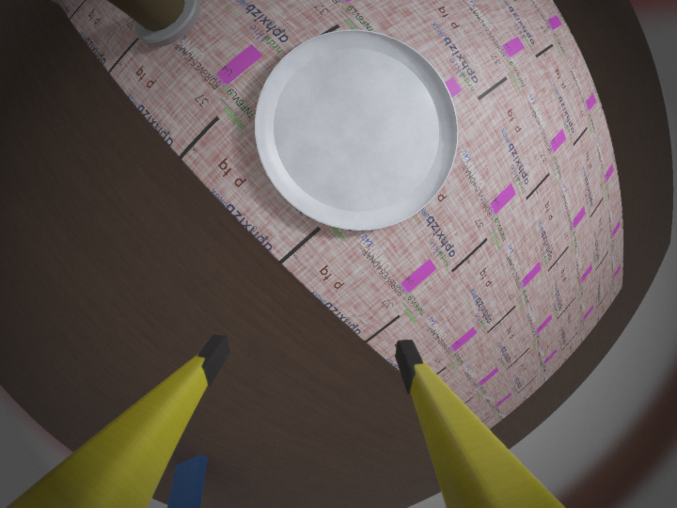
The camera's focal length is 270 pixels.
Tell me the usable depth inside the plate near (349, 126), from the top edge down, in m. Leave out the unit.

0.016

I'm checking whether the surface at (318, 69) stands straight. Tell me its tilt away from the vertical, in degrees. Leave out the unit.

90

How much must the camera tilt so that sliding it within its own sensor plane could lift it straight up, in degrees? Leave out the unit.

68

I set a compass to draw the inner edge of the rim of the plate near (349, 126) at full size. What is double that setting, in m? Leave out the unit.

0.241

